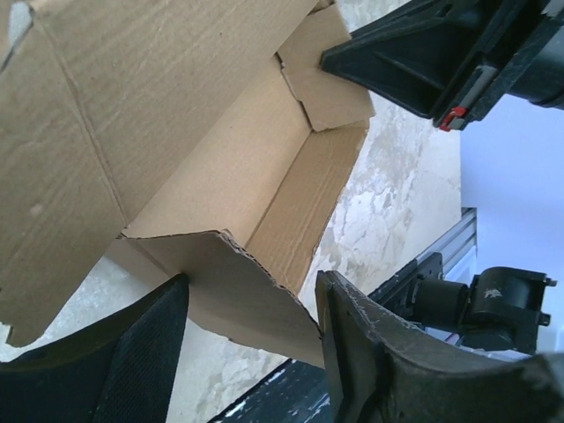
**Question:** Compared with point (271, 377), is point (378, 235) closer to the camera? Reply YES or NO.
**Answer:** NO

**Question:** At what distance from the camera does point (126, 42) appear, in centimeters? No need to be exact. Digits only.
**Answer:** 10

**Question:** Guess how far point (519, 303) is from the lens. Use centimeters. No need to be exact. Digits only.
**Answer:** 39

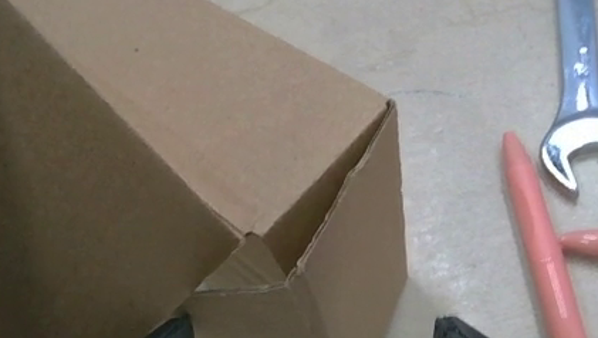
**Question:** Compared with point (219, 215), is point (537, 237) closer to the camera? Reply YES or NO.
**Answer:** NO

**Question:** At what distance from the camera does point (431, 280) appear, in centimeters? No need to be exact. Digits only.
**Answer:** 22

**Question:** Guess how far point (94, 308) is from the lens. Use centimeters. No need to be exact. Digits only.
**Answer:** 11

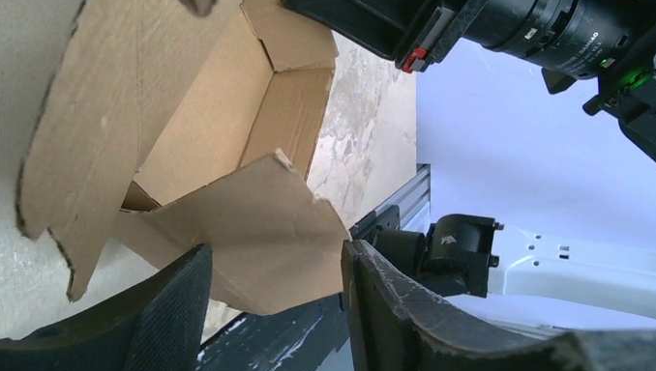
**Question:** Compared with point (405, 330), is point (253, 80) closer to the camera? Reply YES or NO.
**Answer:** NO

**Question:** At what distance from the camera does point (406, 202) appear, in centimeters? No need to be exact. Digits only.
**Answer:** 69

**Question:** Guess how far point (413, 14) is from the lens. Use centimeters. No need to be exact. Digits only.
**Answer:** 25

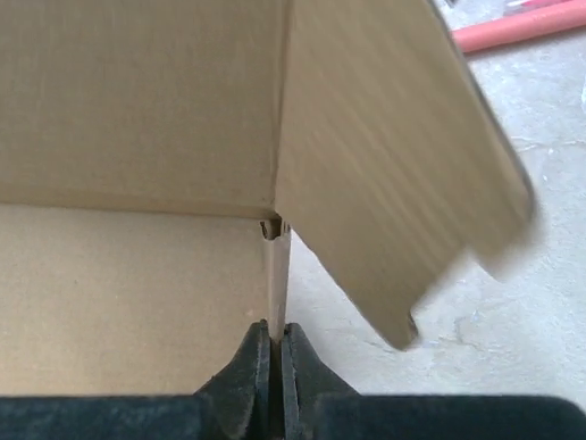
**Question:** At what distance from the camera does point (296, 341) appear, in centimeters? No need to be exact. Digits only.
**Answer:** 12

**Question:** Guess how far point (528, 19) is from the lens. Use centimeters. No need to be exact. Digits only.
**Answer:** 22

